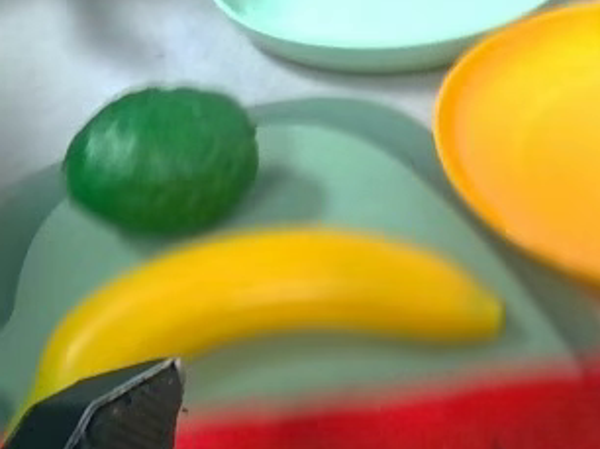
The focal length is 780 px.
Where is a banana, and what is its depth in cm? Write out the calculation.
Location: (234, 287)
Edges: (51, 336), (459, 270)
Span in pixels = sqrt((459 - 51)^2 + (336 - 270)^2) = 413 px
Real span ≈ 13.3 cm
Distance from the camera = focal length * real span / span in pixels = 780 * 13.3 / 413 = 25.1 cm
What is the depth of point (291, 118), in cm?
35.0
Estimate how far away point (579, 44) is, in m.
0.36
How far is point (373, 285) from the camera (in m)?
0.25
